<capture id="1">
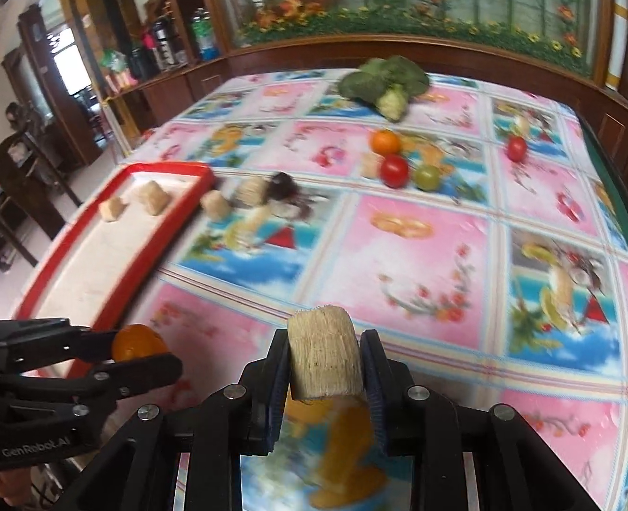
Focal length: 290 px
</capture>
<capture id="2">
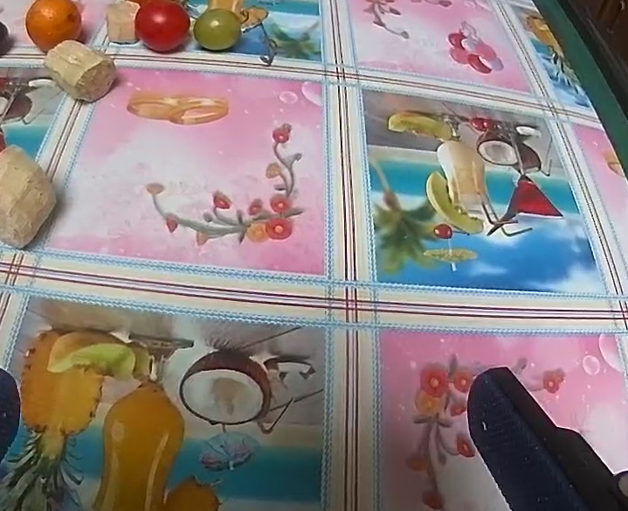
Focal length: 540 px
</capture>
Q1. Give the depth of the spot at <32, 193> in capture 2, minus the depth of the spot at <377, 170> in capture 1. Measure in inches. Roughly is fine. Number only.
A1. -3

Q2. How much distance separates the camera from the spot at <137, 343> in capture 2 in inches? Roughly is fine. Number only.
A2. 8

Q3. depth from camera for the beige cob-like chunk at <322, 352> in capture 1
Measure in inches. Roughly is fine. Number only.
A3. 4

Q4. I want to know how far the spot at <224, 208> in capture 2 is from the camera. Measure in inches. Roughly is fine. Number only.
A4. 9

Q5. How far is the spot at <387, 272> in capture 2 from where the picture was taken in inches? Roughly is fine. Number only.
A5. 9

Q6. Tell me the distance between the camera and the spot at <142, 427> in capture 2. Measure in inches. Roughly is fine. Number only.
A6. 7

